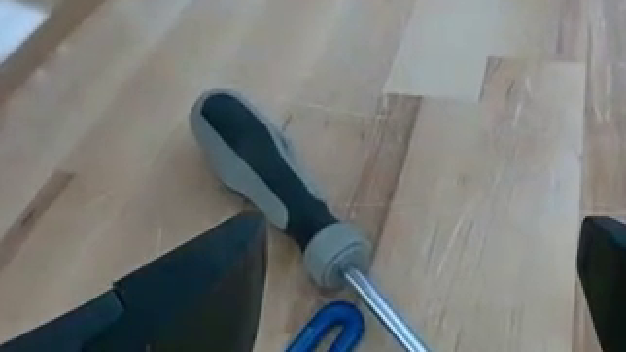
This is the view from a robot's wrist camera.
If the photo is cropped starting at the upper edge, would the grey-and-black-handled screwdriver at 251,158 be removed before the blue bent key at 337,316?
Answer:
Yes
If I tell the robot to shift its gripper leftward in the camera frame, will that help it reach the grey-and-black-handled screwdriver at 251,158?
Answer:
Yes
